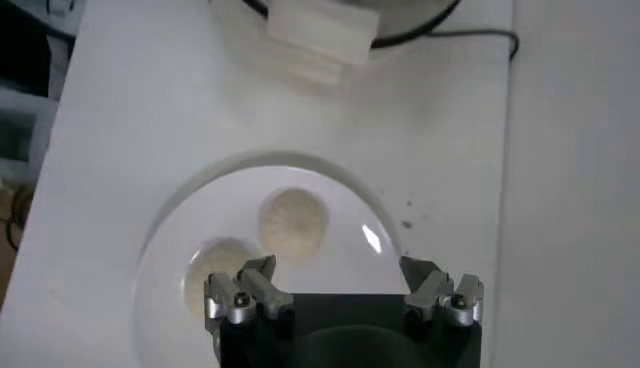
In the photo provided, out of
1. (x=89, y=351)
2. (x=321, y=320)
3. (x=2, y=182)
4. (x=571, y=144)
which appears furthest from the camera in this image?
(x=2, y=182)

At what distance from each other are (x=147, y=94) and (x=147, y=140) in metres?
0.056

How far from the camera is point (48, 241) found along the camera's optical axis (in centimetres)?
34.7

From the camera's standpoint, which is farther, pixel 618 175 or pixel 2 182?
pixel 2 182

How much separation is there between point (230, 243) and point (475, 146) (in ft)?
1.183

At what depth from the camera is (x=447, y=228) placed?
447 mm

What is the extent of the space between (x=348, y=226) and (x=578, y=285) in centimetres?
27.8

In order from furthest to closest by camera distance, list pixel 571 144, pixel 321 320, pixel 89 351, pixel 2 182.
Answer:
pixel 2 182 → pixel 571 144 → pixel 89 351 → pixel 321 320

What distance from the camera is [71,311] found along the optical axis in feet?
1.129

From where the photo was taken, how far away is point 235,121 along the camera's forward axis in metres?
0.402

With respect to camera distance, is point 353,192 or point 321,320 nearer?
point 321,320

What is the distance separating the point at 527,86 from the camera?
0.486 m

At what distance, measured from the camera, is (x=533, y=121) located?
18.47 inches

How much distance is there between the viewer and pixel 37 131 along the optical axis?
0.790 meters

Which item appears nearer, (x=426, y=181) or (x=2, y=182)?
(x=426, y=181)

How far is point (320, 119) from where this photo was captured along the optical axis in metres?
0.425

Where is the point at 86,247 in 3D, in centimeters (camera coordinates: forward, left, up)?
(35.3, 25.8, -6.8)

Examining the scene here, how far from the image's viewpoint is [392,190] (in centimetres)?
43.6

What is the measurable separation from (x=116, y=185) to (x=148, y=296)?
0.422 feet

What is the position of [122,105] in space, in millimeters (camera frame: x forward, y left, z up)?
(378, 234, 93)

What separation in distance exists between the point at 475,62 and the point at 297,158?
30.7 cm

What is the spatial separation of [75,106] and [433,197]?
0.452 m

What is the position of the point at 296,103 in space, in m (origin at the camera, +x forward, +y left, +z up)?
(0.420, 0.035, 0.105)
